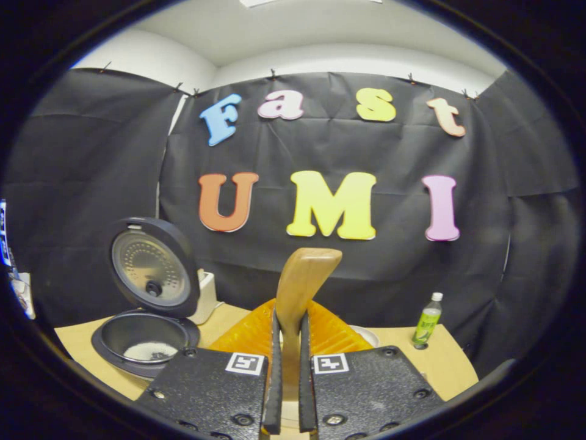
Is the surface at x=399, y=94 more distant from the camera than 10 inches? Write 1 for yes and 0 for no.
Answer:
1
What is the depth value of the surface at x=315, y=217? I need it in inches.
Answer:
30.9 inches
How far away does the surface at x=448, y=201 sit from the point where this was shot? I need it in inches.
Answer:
24.4 inches
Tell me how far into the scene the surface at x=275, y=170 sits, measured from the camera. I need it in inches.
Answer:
32.3 inches
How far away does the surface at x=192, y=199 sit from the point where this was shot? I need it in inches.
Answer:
34.5 inches
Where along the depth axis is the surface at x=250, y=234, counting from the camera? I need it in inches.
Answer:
32.0 inches
